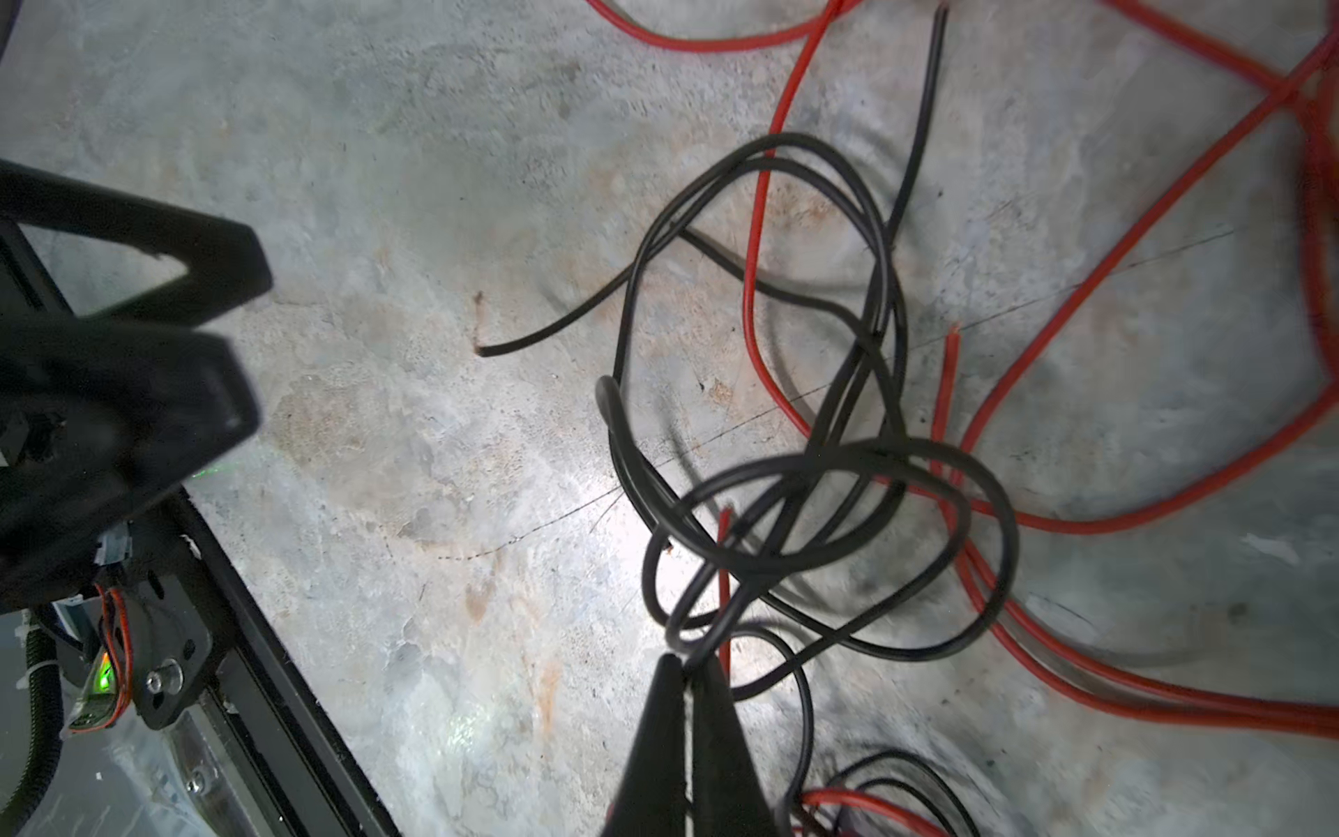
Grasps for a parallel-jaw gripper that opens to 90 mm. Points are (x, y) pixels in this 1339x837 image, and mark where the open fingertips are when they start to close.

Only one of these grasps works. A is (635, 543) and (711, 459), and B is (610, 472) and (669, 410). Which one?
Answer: B

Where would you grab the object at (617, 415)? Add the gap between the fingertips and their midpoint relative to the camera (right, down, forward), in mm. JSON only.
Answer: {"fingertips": [[591, 453], [653, 393]], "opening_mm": 30, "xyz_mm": [-20, 3, 159]}

